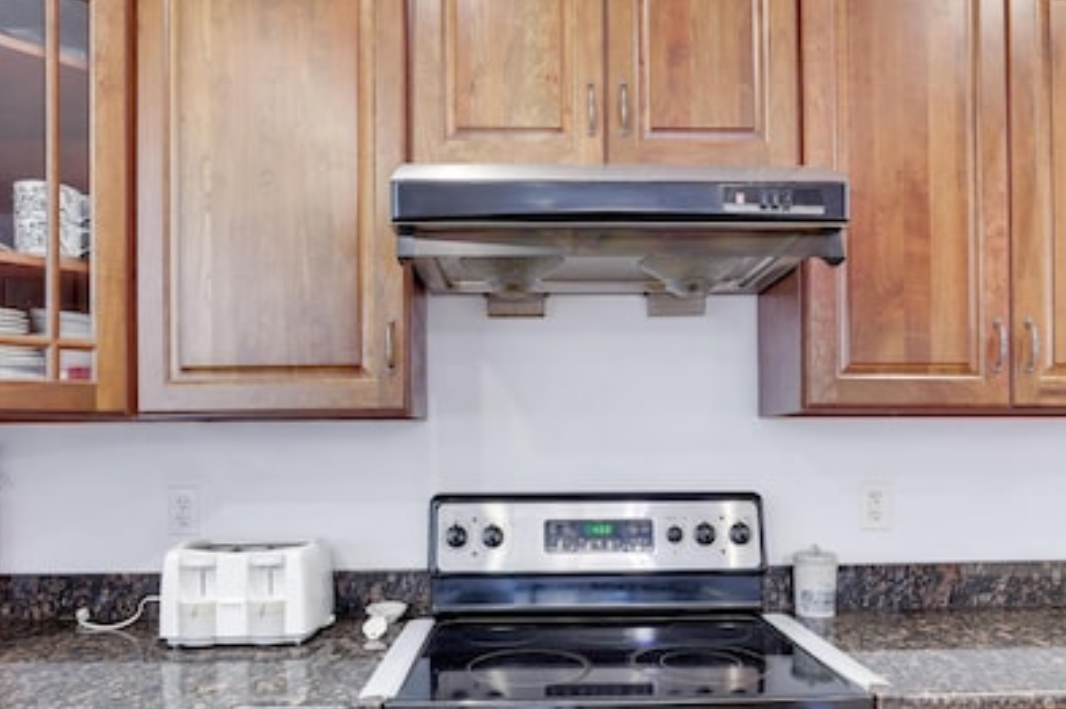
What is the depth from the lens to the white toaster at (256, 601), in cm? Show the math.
Edge pixels: (157, 596), (334, 596)
Physical size parallel to the image plane ~ 33.6 cm
Size in pixels = 334 - 157 = 177 px
Focal length ~ 880 px
Depth = focal length * physical size / size in pixels = 880 * 33.6 / 177 = 167.1 cm
